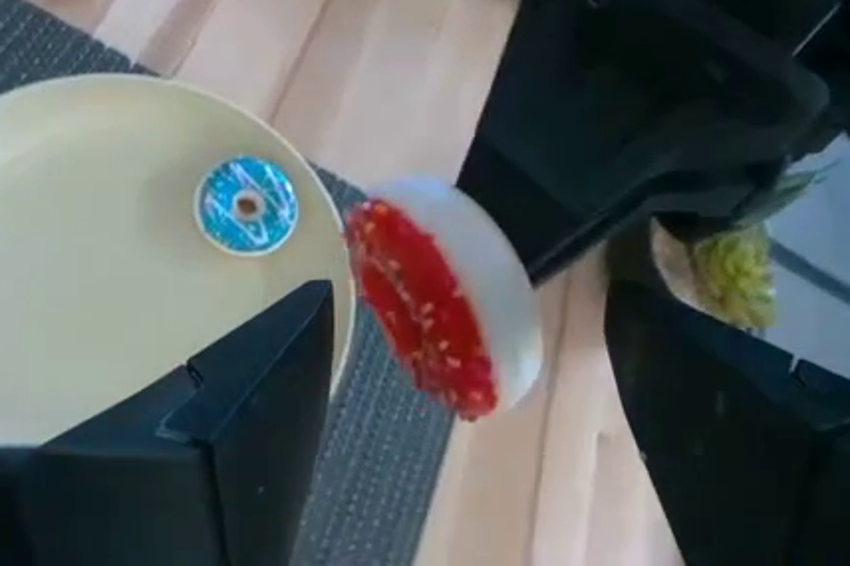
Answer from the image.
(1) how far is the red mini donut at (424,324) off the gripper centerline, left or right, in m? Return JSON. Use signs: + is right.
Solution: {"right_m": -0.011}
(2) how far is the blue mini donut at (249,205) off the gripper centerline, left or right, in m? Return JSON. Count right as positive.
Solution: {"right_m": -0.095}
(3) Would the gripper still be short of the blue mini donut at (249,205) after advancing 0.45 m in the direction it points? Return JSON.
Solution: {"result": false}
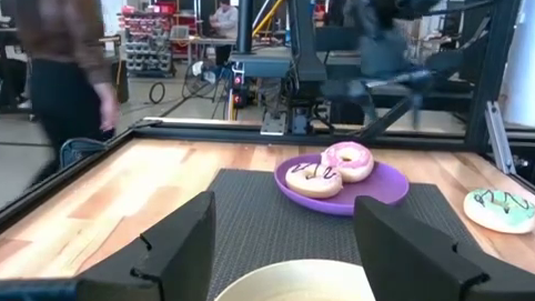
(4) how far is the white-sprinkled donut at (313,178) off the gripper centerline, left or right, in m? Return JSON. Positive means right.
Solution: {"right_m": 0.069}
(5) Would the gripper still be short of the white-sprinkled donut at (313,178) after advancing 0.7 m in the direction it points? Return JSON.
Solution: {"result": false}
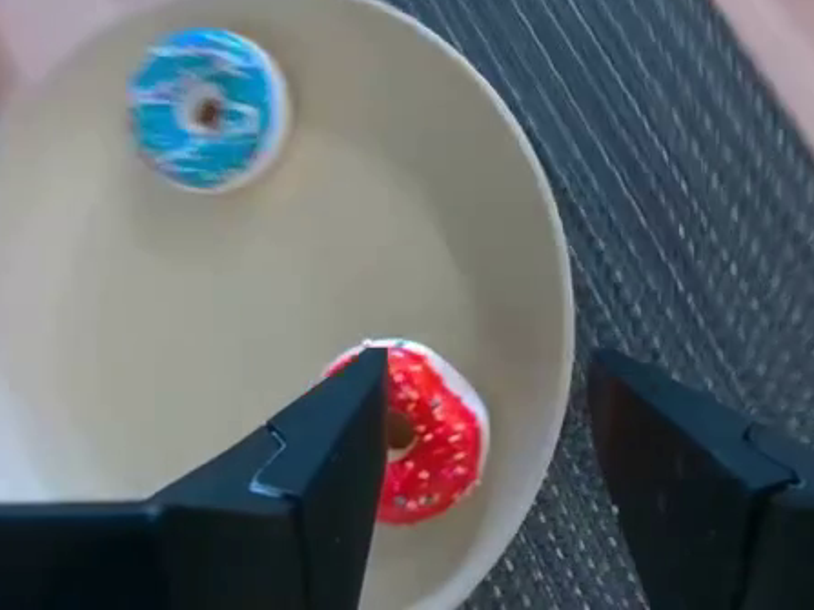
(6) how far is the blue donut at (206,108) off the gripper centerline, left or right, in m? Return JSON. Use signs: + is right.
Solution: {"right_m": -0.081}
(7) Would the gripper still be short of the blue donut at (206,108) after advancing 0.15 m in the direction it points? Return JSON.
Solution: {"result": false}
